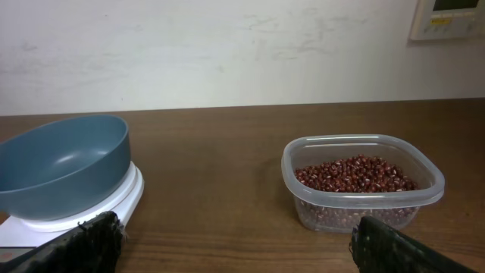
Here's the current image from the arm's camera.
**Question:** How far does the scale near (x=26, y=234) sit to either side of the jaws? Give it in cm.
**Answer:** 24.9 left

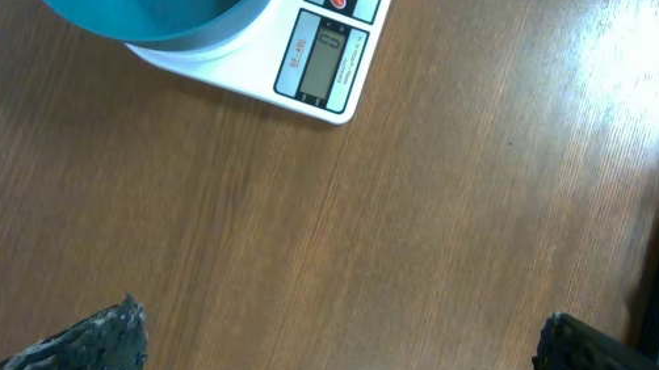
**Question:** How far does the scale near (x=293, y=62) sit to either side of the jaws? Give it in cm.
**Answer:** 4.2 left

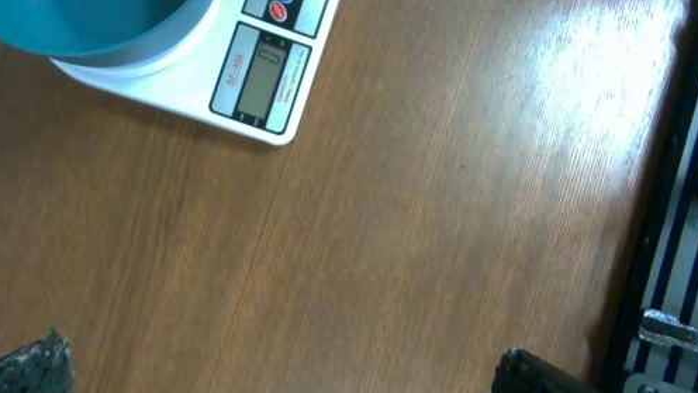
**Question:** How far does the scale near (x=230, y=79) sit to either side of the jaws? Give it in cm.
**Answer:** 4.2 left

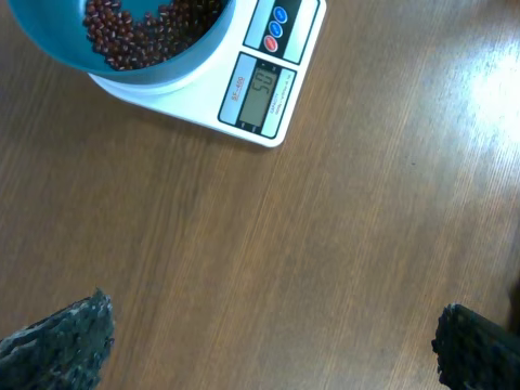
**Question:** How far does the scale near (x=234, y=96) sit to either side of the jaws? Give it in cm.
**Answer:** 4.2 left

